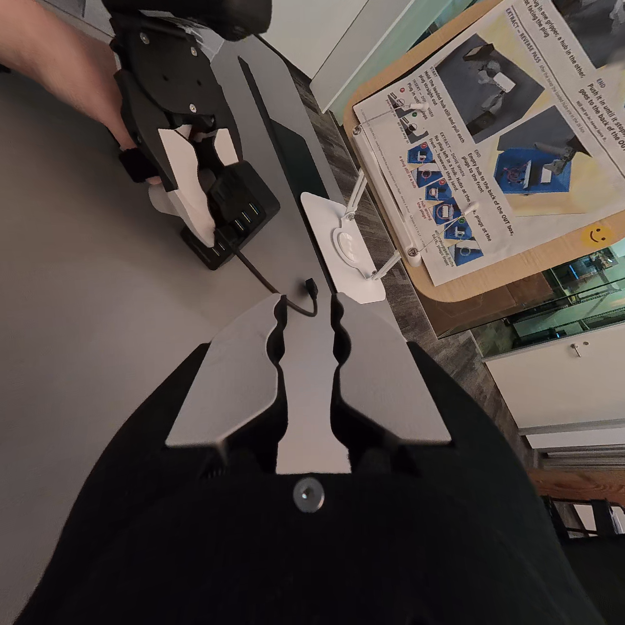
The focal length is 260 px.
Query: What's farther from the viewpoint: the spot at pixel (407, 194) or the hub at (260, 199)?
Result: That would be the spot at pixel (407, 194).
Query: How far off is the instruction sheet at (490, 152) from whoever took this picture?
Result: I'd estimate 0.315 m.
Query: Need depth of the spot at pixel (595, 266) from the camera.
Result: I'd estimate 4.286 m.
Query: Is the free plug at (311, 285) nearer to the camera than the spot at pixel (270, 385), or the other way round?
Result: The spot at pixel (270, 385) is closest.
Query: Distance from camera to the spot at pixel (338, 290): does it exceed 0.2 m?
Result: Yes.
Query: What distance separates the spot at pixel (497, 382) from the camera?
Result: The spot at pixel (497, 382) sits about 3.449 m away.
